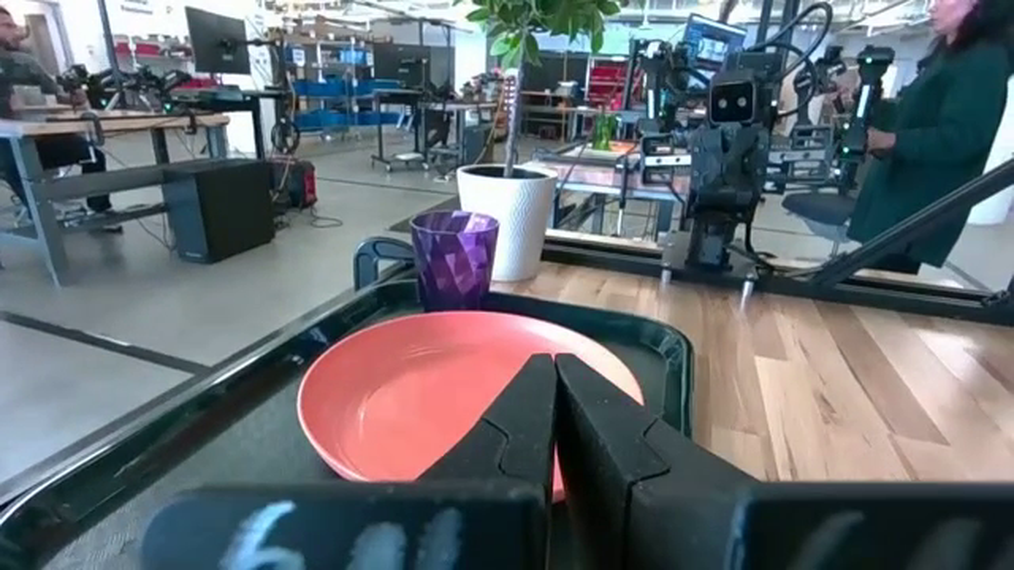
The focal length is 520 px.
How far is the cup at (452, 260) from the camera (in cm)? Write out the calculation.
True span ~ 7.9 cm
Opposite edges: (415, 261), (493, 259)
Span in pixels = sqrt((493 - 415)**2 + (261 - 259)**2) = 78 px
Depth = focal length * true span / span in pixels = 520 * 7.9 / 78 = 52.7 cm
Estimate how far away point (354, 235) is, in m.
4.044
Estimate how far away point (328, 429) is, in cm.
35.7
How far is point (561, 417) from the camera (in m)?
0.086
